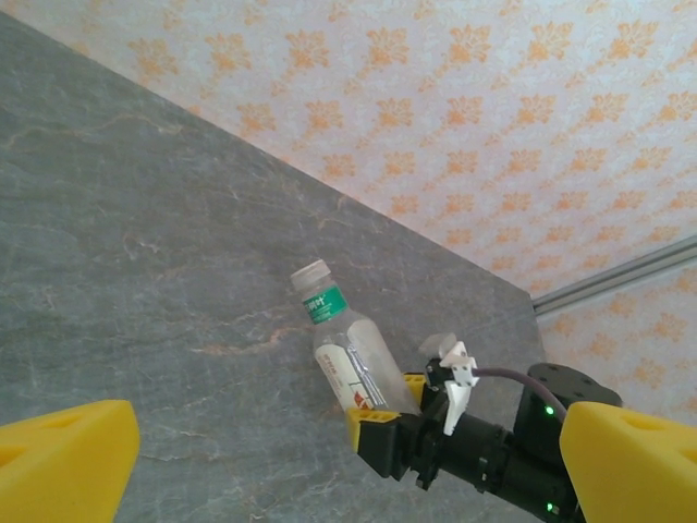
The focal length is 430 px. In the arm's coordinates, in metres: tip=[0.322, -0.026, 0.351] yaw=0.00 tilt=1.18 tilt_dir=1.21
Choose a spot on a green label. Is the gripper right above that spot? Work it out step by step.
Green label: pixel (322, 307)
Spot straight below the gripper: (48, 510)
Offset right in the image ≈ 0.163 m
Offset up in the image ≈ 0.178 m
Image right, in the arm's axes = (cos(yaw), sin(yaw)) = (cos(0.00), sin(0.00)) = (1.000, 0.000)
Image up, in the arm's axes = (-sin(yaw), cos(yaw)) = (0.000, 1.000)
Move = offset right * image right + offset up * image up = 0.163 * (1.000, 0.000) + 0.178 * (0.000, 1.000) = (0.163, 0.178) m
New position = tip + move = (0.322, -0.026) + (0.163, 0.178) = (0.485, 0.152) m
Distance to move = sqrt(0.163^2 + 0.178^2) = 0.241 m
Lined up (within 0.02 m)? 0.241 >= 0.02, so no
